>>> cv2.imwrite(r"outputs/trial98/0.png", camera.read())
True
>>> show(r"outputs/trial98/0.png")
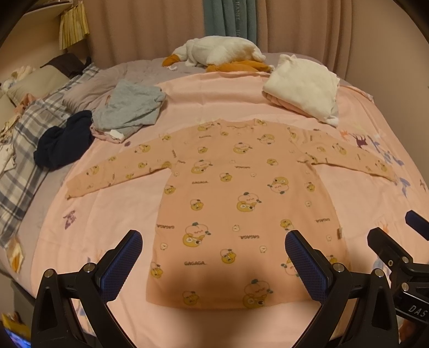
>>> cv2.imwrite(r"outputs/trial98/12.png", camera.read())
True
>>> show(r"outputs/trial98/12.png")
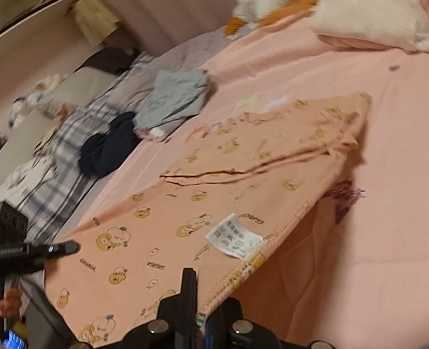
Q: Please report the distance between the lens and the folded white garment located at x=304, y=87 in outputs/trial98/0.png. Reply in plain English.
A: 46.6 cm from the camera.
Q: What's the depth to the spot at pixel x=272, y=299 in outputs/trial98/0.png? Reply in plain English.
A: The camera is 19.0 cm from the spot at pixel x=272, y=299 in outputs/trial98/0.png.
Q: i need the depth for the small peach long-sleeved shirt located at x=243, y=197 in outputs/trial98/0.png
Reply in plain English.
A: Approximately 31.9 cm.
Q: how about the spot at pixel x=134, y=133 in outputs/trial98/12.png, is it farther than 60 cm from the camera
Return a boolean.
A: true
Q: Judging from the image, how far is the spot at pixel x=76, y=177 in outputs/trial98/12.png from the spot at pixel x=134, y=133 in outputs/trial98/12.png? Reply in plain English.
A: About 30.1 cm, straight-line.
